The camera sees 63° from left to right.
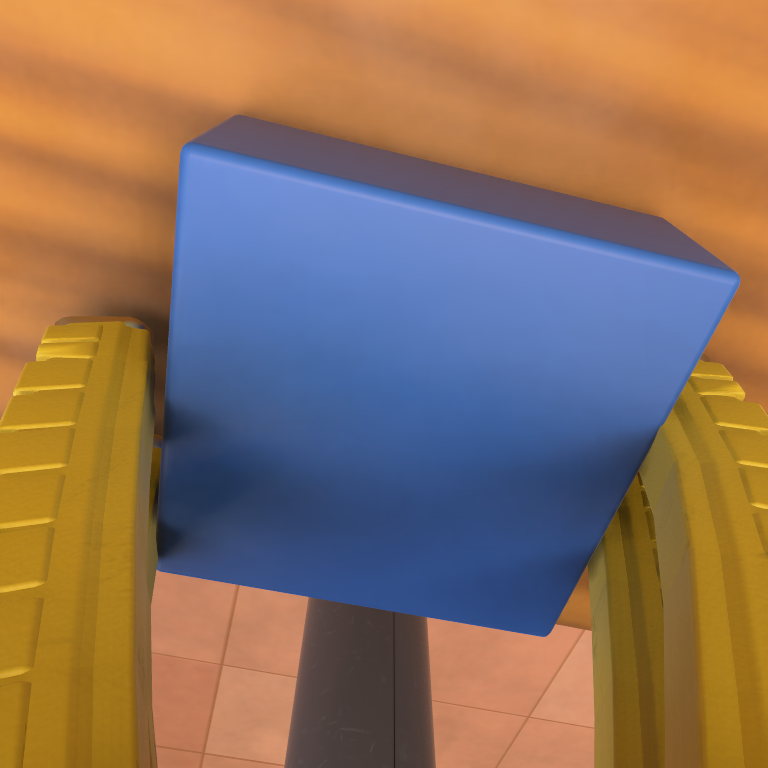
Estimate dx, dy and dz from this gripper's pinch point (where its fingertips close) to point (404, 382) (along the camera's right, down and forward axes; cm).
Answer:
(0.3, -0.9, -3.6)

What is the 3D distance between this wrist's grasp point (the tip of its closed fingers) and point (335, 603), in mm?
621

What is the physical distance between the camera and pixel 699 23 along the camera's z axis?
0.11 meters

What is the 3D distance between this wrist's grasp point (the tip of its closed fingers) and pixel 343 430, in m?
0.03

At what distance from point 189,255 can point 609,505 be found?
9.0 centimetres

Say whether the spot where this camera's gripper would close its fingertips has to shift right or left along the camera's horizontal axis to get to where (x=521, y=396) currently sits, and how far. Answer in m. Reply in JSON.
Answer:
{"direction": "right", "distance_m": 0.023}

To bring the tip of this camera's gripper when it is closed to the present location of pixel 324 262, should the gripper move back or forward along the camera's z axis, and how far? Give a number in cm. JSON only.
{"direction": "back", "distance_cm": 4.7}

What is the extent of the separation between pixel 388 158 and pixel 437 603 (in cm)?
9.3

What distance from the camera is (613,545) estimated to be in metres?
0.13

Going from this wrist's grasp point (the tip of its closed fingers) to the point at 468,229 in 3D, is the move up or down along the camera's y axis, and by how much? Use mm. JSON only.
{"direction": "up", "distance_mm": 32}

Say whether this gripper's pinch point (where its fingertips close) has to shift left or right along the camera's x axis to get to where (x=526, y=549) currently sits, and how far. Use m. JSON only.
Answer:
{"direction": "right", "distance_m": 0.028}

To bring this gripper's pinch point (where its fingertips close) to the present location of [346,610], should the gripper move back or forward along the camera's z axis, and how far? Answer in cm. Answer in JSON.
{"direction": "forward", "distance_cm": 55.4}

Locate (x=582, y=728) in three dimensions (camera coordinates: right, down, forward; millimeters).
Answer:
(472, 819, 1497)

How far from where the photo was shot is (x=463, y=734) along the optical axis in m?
1.51

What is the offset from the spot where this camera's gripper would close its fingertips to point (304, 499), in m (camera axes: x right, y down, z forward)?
(-0.016, 0.014, -0.023)

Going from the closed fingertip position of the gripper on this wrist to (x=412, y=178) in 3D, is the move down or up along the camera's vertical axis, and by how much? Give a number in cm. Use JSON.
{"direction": "up", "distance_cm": 4.3}

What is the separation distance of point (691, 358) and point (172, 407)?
0.09 metres

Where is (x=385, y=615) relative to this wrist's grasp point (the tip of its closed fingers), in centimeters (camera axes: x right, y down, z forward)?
(0.1, 24.8, 55.0)

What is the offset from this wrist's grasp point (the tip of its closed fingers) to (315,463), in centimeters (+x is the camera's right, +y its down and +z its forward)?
(-1.4, 0.7, -2.7)

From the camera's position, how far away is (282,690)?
1.43m
